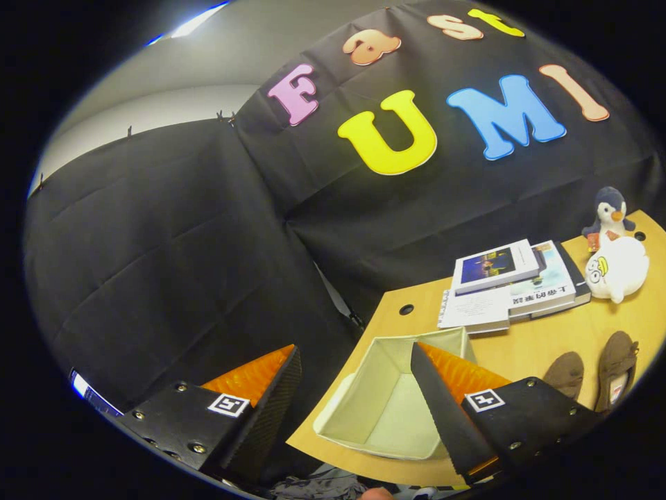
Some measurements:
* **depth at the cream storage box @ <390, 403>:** 378 millimetres
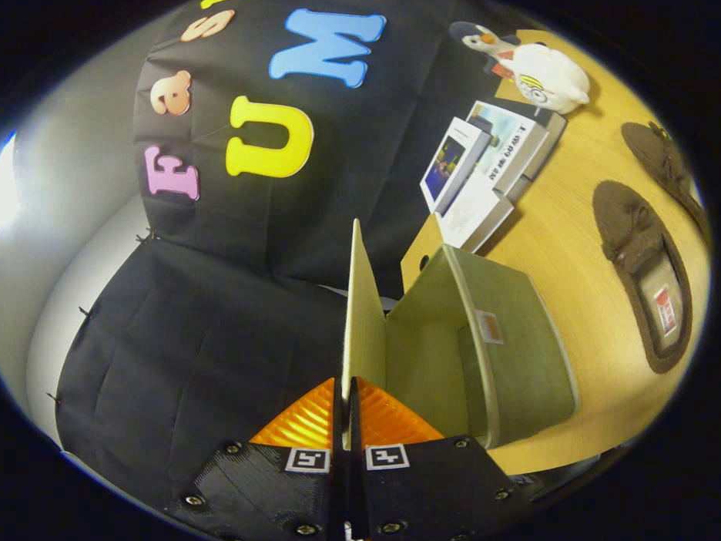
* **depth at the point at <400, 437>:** 76 millimetres
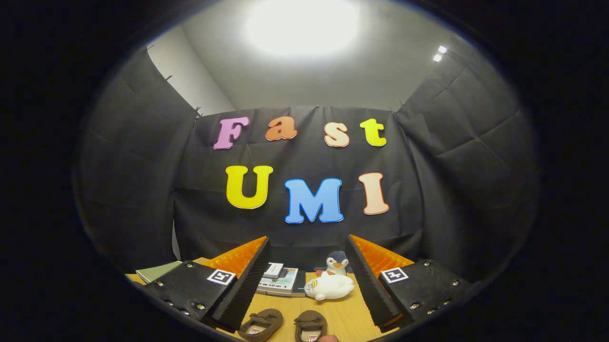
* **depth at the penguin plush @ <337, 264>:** 554 millimetres
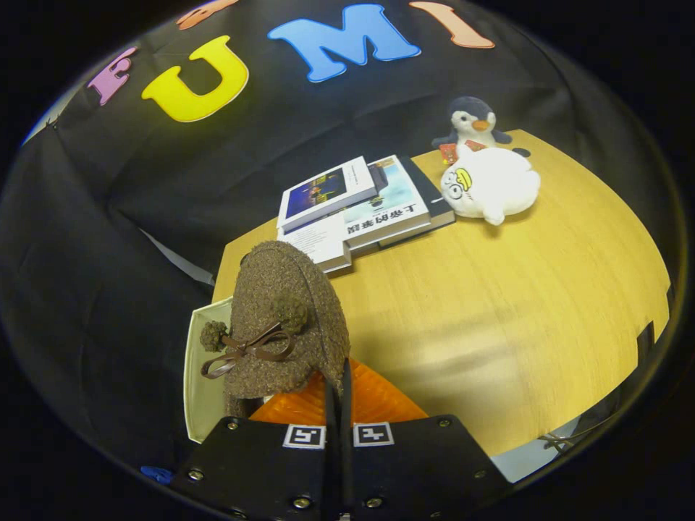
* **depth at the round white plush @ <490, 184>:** 334 millimetres
